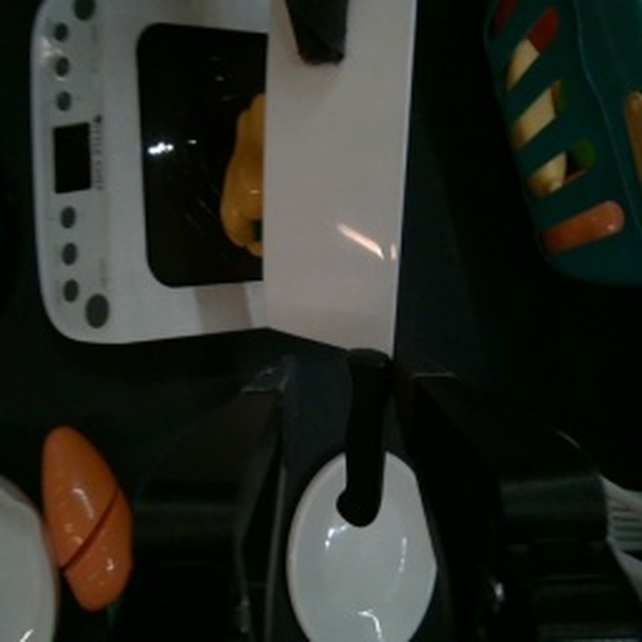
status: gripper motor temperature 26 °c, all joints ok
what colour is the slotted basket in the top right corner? it's a dark teal green.
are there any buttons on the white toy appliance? yes, it has a row of round buttons on its panel.
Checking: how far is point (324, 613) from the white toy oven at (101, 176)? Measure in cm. 23.8 cm
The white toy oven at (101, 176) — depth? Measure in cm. 22.4 cm
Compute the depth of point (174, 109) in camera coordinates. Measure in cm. 24.3 cm
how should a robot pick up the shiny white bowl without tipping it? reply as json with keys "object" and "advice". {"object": "white bowl", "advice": "grip it gently by the rim, keep it level and lift slowly"}
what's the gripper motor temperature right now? the gripper motor is at 26 °c.
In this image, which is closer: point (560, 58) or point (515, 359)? point (560, 58)
